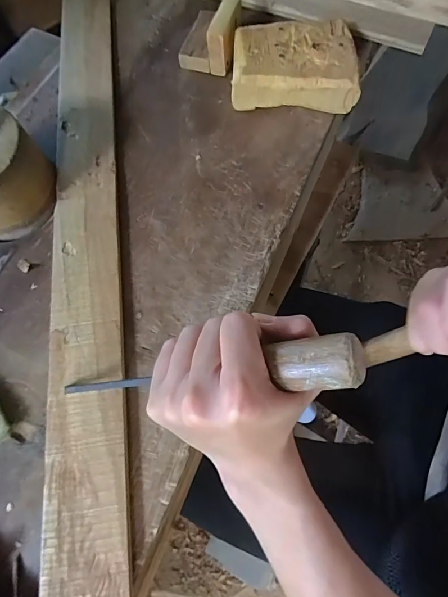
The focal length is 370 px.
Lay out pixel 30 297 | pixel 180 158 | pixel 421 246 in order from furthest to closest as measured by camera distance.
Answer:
pixel 421 246 > pixel 180 158 > pixel 30 297

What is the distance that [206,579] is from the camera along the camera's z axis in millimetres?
897

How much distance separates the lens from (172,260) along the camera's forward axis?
35.8cm

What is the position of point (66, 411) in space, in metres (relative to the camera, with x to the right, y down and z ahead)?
(-0.127, 0.091, 0.307)

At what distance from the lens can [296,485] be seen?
0.236 m

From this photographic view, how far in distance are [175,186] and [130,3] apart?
30.1 centimetres

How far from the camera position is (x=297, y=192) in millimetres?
373

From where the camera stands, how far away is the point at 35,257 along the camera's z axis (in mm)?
367

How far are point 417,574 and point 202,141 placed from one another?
19.44 inches

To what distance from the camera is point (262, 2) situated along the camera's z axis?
458mm

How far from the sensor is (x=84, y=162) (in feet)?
1.290

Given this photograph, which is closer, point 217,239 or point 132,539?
point 132,539

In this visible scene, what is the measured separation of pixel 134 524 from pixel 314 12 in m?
0.585

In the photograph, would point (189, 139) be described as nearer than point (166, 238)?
No

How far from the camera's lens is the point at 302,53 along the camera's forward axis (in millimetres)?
383

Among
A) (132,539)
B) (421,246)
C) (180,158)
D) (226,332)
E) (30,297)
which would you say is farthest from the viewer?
(421,246)

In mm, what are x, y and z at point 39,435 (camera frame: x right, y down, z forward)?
(-151, 112, 311)

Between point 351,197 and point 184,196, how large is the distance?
0.999 metres

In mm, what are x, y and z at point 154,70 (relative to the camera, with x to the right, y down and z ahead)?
(-83, -278, 446)

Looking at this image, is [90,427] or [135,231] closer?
[90,427]

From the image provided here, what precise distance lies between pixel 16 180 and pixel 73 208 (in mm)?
55

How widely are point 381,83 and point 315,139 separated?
3.168 feet

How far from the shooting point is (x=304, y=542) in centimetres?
23.2
